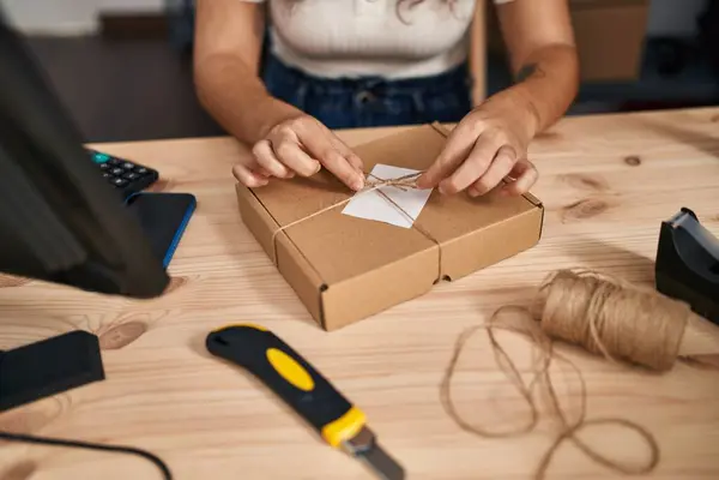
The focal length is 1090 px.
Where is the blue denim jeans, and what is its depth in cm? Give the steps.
Location: (370, 97)
Endpoints: (267, 88), (469, 102)
Span in pixels = √((469 - 267)² + (102 - 88)²) = 202 px
Real span ≈ 26.9 cm
Depth = focal length × real span / span in pixels = 1090 × 26.9 / 202 = 145.2 cm
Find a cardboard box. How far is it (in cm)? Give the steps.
Location: (374, 247)
Endpoints: (261, 245), (542, 221)
Span in pixels = √((542 - 261)² + (245 - 221)²) = 282 px
Real span ≈ 25.7 cm
Depth = focal length × real span / span in pixels = 1090 × 25.7 / 282 = 99.3 cm
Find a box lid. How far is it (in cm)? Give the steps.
Location: (375, 238)
Endpoints: (277, 223), (536, 199)
Span in pixels = √((536 - 277)² + (223 - 199)²) = 260 px
Real span ≈ 24.0 cm
Depth = focal length × real span / span in pixels = 1090 × 24.0 / 260 = 100.6 cm
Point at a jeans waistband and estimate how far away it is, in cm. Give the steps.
Location: (364, 83)
Endpoints: (264, 73), (467, 83)
Span in pixels = √((467 - 264)² + (83 - 73)²) = 203 px
Real span ≈ 27.5 cm
Depth = focal length × real span / span in pixels = 1090 × 27.5 / 203 = 147.7 cm
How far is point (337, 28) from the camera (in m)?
1.366
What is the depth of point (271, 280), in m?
1.030
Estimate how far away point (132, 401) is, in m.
0.919
